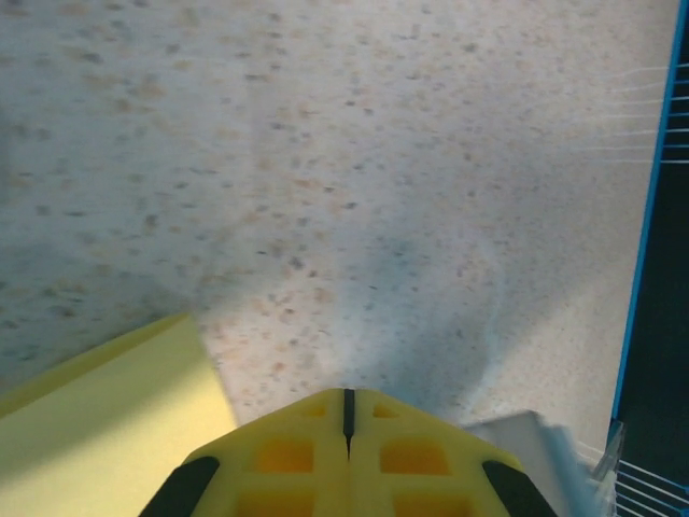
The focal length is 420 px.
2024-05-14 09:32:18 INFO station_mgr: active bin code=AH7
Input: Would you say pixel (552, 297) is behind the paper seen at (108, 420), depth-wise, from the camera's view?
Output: yes
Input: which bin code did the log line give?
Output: The log gives the active bin code as AH7.
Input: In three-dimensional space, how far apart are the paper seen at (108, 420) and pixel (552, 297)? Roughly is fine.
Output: ~29 cm
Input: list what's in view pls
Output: yellow gripper, speckled surface, yellow sheet-like item, dark blue-edged object, blurry whitish item
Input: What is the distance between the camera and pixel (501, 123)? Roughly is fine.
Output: ~20 cm
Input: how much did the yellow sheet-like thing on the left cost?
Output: Can't tell its price from a photo.
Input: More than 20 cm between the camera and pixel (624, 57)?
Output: yes
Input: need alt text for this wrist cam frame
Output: A yellow gripper with its jaws together over a speckled pale surface, with a yellow sheet-like item at the left and a dark blue-edged object at the right.
